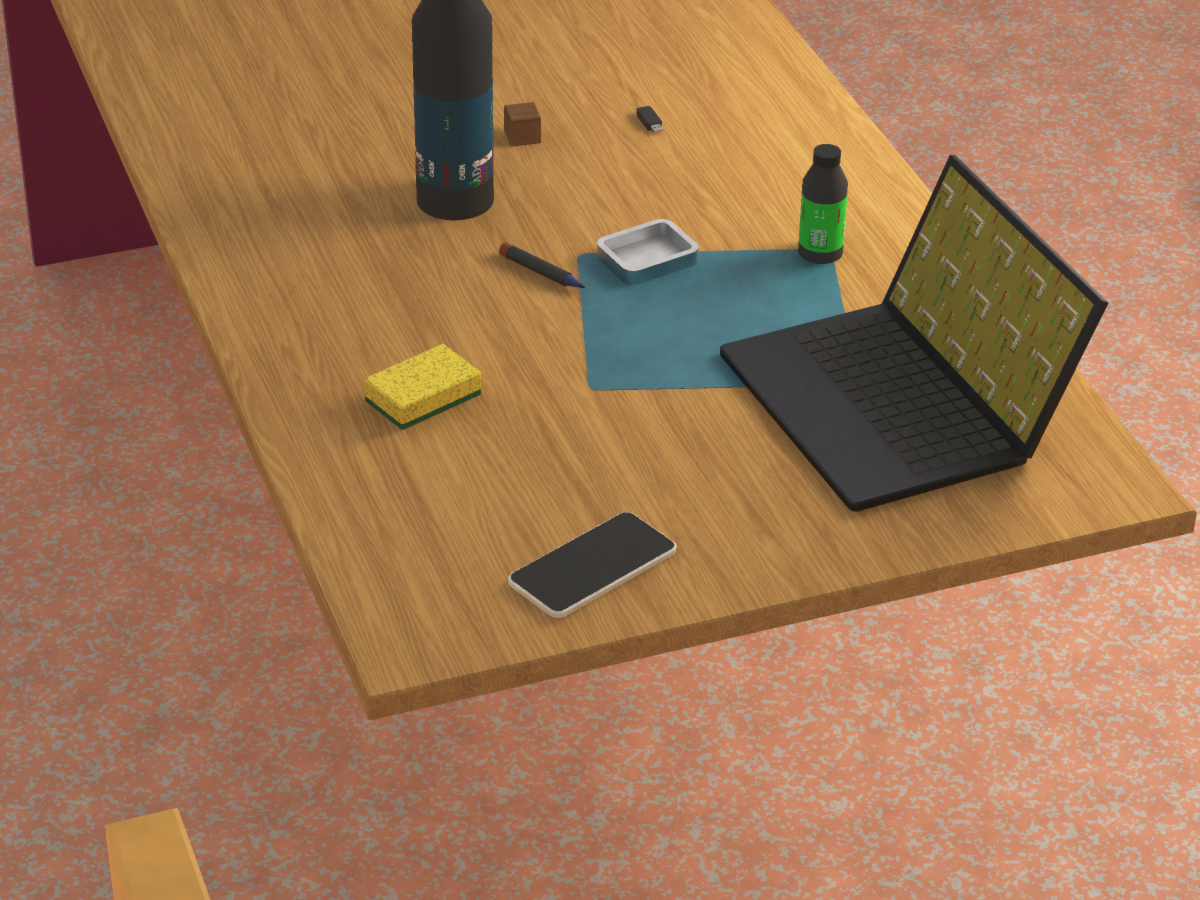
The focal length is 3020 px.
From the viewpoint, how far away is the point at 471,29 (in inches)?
128.88

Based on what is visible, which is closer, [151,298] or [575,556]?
[575,556]

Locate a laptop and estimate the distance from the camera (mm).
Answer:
(932,356), 3188 mm

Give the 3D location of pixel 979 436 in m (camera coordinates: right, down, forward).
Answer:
(0.386, -0.014, 3.075)

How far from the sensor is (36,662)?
3.80 metres

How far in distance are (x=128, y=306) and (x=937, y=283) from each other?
5.326 feet

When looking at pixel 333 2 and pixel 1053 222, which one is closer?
pixel 333 2

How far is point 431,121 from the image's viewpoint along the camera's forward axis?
131.45 inches

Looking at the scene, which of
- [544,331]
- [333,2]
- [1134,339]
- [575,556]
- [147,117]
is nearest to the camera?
[575,556]

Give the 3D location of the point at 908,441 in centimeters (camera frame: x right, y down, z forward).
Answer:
(31.3, -0.9, 306.6)

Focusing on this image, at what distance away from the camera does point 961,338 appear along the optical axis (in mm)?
3149

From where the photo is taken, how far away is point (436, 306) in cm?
327.2

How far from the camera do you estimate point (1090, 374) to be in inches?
170.27

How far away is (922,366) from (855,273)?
0.20 metres

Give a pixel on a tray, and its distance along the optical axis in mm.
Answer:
(647, 251), 3357 mm

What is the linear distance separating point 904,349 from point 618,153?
50.8cm

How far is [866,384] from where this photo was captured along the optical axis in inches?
123.78

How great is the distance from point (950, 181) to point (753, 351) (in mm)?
273

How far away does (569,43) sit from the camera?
3733mm
